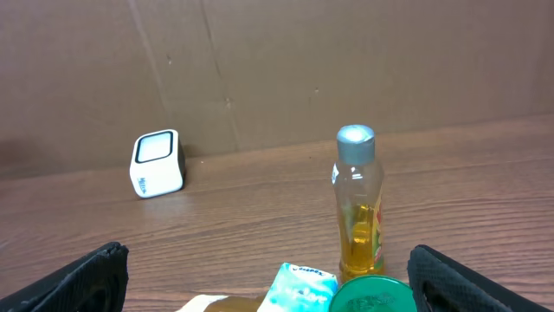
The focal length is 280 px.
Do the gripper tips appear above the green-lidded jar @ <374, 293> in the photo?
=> yes
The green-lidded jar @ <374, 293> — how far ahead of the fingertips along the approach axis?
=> about 2.5 inches
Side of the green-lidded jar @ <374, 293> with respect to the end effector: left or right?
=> right
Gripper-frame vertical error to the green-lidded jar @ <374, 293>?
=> down 3.7 inches
